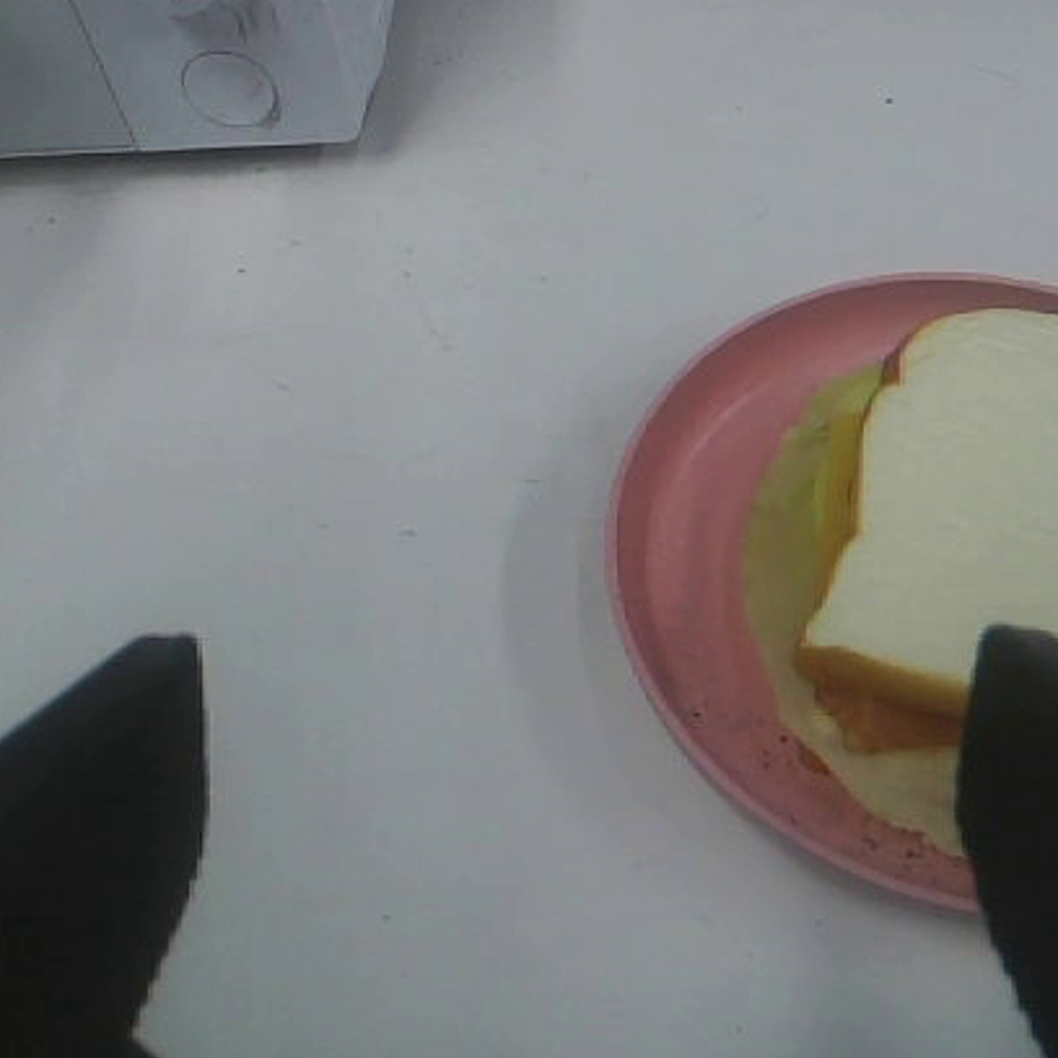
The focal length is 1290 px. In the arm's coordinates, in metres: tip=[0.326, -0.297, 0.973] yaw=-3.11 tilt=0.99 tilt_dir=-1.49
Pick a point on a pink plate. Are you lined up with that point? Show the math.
Pink plate: at (667, 569)
Where the gripper would land if it went straight down: below the image
Error right in the image ≈ 0.014 m
Error up in the image ≈ 0.143 m
Image right, in the arm's axes = (cos(yaw), sin(yaw)) = (cos(-3.11), sin(-3.11)) = (-1.000, -0.032)
Image up, in the arm's axes = (-sin(yaw), cos(yaw)) = (0.032, -1.000)
Move = error right × image right + error up × image up = 0.014 × (-1.000, -0.032) + 0.143 × (0.032, -1.000) = (-0.009, -0.143) m
Goal = tip + move = (0.326, -0.297) + (-0.009, -0.143) = (0.317, -0.440) m
Distance to move = √((-0.009)² + (-0.143)²) = 0.143 m
Lined up (within 0.02 m)? 0.143 ≥ 0.02, so no
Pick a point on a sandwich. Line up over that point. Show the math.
Sandwich: at (1051, 519)
Where the gripper would land if it went straight down: below the image
Error right in the image ≈ 0.115 m
Error up in the image ≈ 0.128 m
Image right, in the arm's axes = (cos(yaw), sin(yaw)) = (cos(-3.11), sin(-3.11)) = (-1.000, -0.032)
Image up, in the arm's axes = (-sin(yaw), cos(yaw)) = (0.032, -1.000)
Move = error right × image right + error up × image up = 0.115 × (-1.000, -0.032) + 0.128 × (0.032, -1.000) = (-0.111, -0.132) m
Goal = tip + move = (0.326, -0.297) + (-0.111, -0.132) = (0.215, -0.429) m
Distance to move = √((-0.111)² + (-0.132)²) = 0.172 m
Already lined up (within 0.02 m)? 0.172 ≥ 0.02, so no
